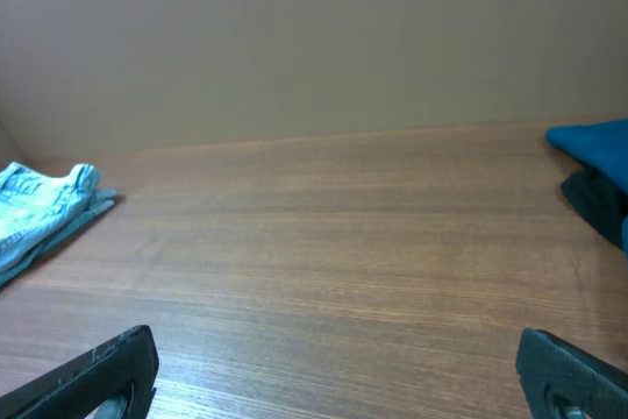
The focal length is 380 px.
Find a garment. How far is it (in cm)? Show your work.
Position in the image: (600, 203)
Edges: (587, 221), (617, 187)
Apparent size = √((617 - 587)² + (221 - 187)²) = 45 px
Real size ≈ 4.2 cm
Depth = focal length · real size / apparent size = 380 · 4.2 / 45 = 35.5 cm
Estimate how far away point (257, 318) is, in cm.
34.2
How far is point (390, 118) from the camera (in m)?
0.61
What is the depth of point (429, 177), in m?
0.48
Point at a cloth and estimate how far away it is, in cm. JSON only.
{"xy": [35, 207], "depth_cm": 55.9}
